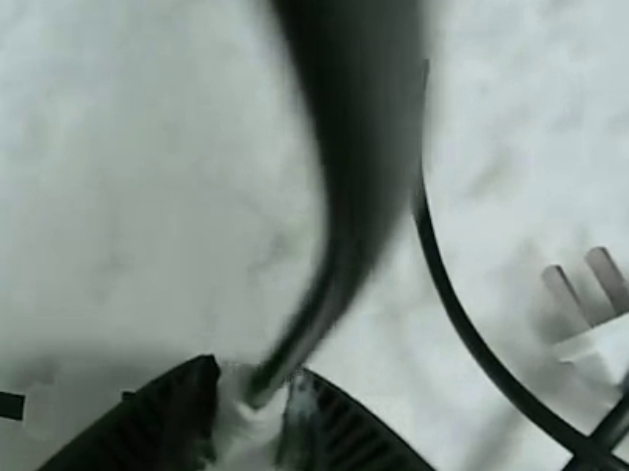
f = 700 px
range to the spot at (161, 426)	11.0 cm
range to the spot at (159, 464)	10.1 cm
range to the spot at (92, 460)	10.0 cm
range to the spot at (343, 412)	11.7 cm
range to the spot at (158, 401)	11.7 cm
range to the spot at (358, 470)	10.2 cm
